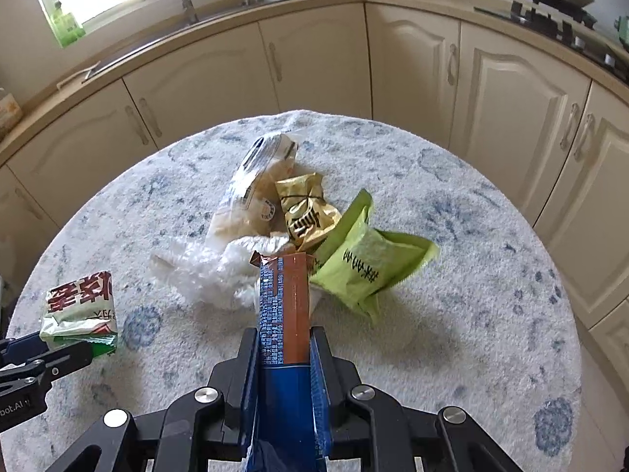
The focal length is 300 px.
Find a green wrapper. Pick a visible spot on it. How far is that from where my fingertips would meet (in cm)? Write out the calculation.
Where the fingertips would meet: at (282, 341), depth: about 12.9 cm
Green wrapper: at (361, 260), depth: about 16.7 cm
Forward = object depth - fingertip depth = 16.7 - 12.9 = 3.8 cm
Right of the fingertips: about 4.5 cm
Down from the fingertips: about -3.5 cm
Total distance = sqrt(forward^2 + right^2 + down^2) = sqrt(3.8^2 + 4.5^2 + (-3.5)^2) = 6.9 cm
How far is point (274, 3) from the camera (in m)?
0.69
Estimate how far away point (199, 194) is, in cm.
29.1
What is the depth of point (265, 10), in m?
0.66
